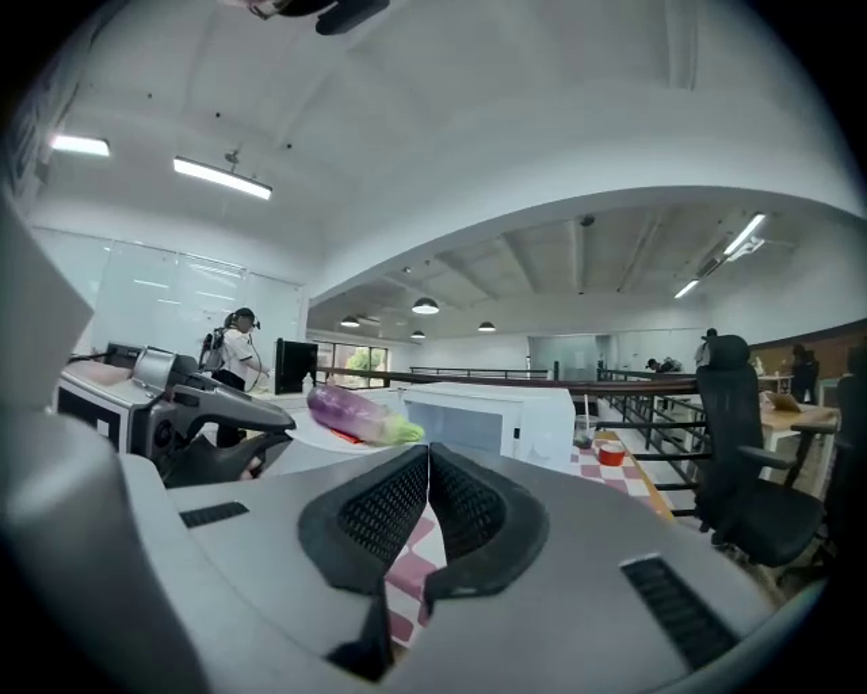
1. the eggplant near column 344, row 411, width
A: 1.9 cm
B: 4.2 cm
C: 0.9 cm
B
2. Find the distance between the eggplant near column 344, row 411 and the camera.
A: 10.6 cm
B: 21.0 cm
B
